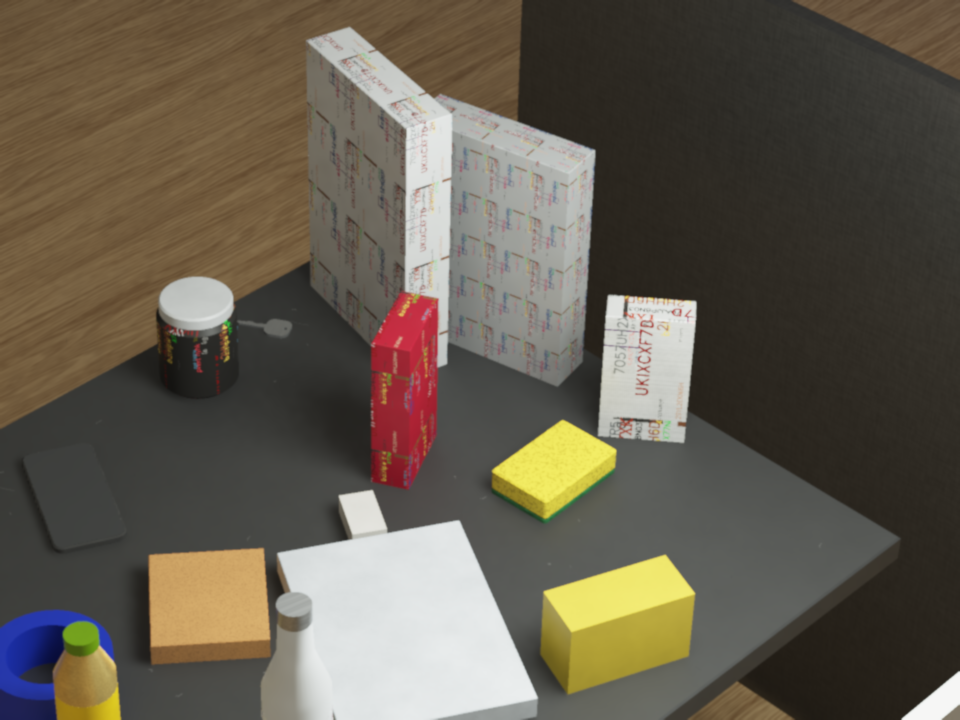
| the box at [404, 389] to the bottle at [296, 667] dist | 0.4 metres |
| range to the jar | 2.7 metres |
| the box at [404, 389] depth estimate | 2.5 metres |
